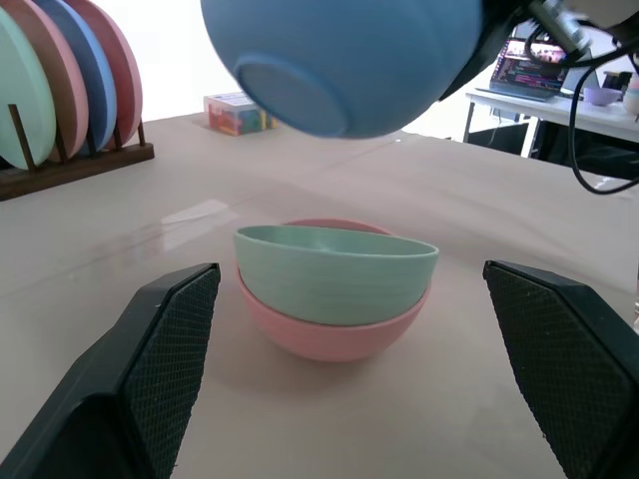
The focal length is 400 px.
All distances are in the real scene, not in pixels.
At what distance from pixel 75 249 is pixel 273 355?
225mm

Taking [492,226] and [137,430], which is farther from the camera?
[492,226]

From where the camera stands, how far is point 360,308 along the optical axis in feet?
0.680

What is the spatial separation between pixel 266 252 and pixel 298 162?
0.417 metres

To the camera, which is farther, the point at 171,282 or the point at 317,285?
the point at 317,285

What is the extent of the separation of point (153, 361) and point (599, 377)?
0.235 feet

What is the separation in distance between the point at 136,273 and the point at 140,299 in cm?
28.4

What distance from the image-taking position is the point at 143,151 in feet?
1.872

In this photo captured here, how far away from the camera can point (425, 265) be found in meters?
0.217

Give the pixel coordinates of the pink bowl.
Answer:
(333, 333)

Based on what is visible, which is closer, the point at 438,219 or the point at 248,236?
the point at 248,236

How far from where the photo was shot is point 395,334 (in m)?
0.227

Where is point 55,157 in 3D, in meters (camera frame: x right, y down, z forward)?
(-0.325, -0.104, 0.488)

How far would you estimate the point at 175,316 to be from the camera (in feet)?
0.241

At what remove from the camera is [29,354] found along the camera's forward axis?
250 millimetres

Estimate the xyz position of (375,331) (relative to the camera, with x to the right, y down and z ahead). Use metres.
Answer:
(0.032, 0.050, 0.216)

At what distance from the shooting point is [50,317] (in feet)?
0.924

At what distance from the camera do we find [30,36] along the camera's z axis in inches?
16.51
